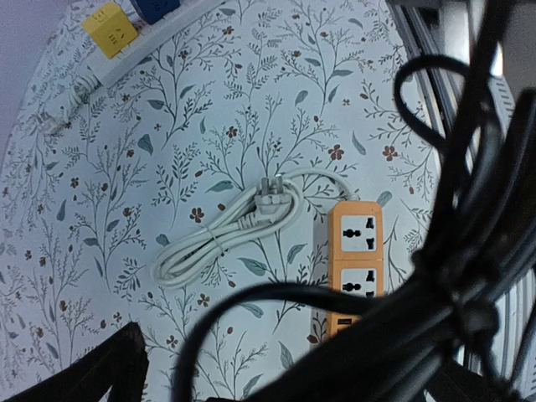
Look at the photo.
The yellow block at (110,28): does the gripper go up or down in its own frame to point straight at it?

up

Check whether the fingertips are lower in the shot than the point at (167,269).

yes

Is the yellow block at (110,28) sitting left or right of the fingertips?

left

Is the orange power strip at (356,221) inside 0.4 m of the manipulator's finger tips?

yes

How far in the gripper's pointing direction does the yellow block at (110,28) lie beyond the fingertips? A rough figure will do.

approx. 0.32 m

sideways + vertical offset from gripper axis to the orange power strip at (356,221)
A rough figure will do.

right by 0.08 m, down by 0.04 m

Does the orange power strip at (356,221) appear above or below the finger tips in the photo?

above

